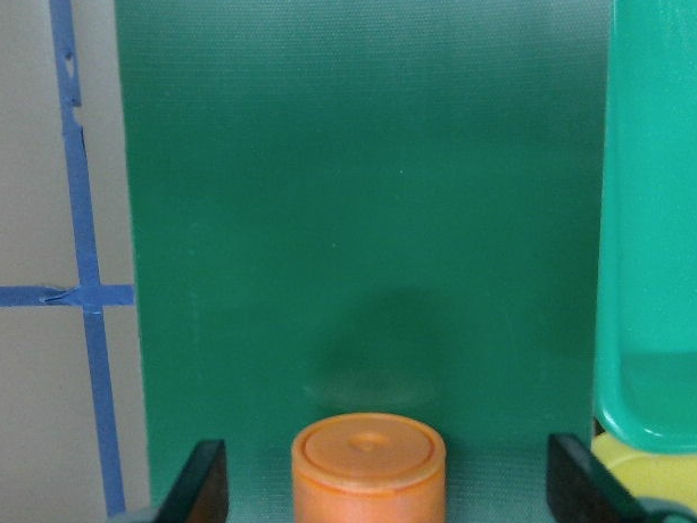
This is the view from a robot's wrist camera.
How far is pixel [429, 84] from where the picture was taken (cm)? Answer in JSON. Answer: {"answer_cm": 15.9}
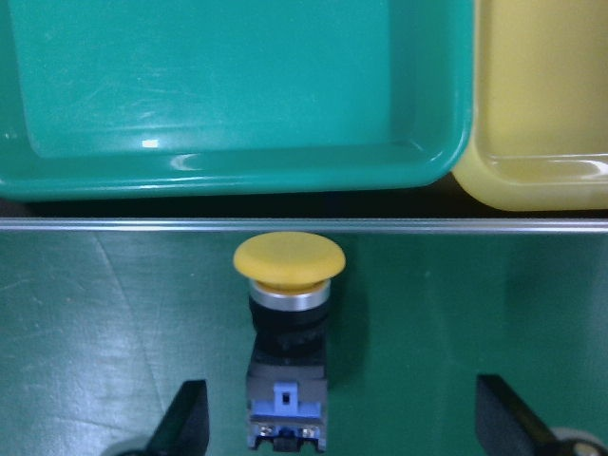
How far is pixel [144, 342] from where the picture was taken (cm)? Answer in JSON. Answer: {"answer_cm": 18.7}
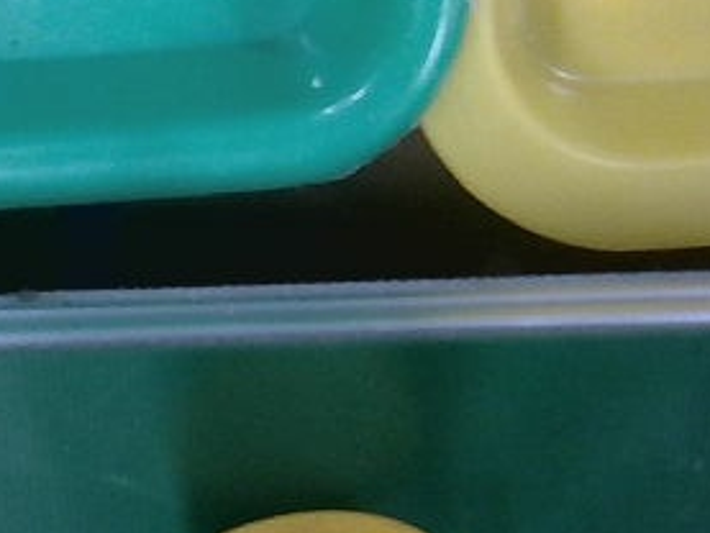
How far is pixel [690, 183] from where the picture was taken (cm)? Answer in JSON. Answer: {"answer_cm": 18.7}
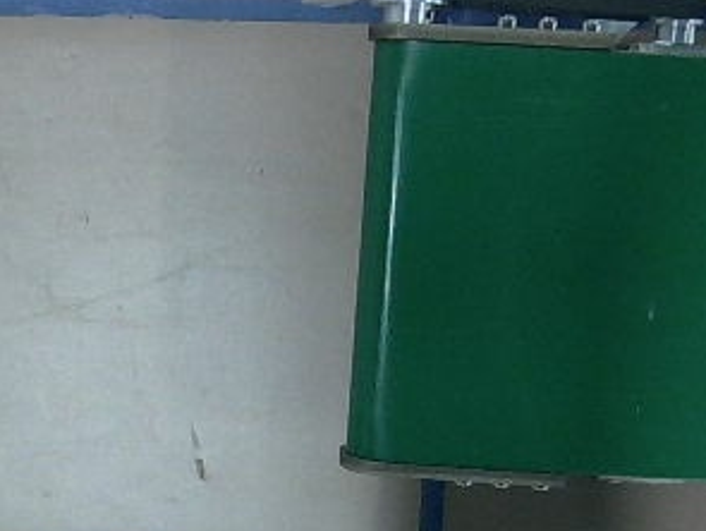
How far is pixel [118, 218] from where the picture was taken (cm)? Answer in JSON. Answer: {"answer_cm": 46.1}
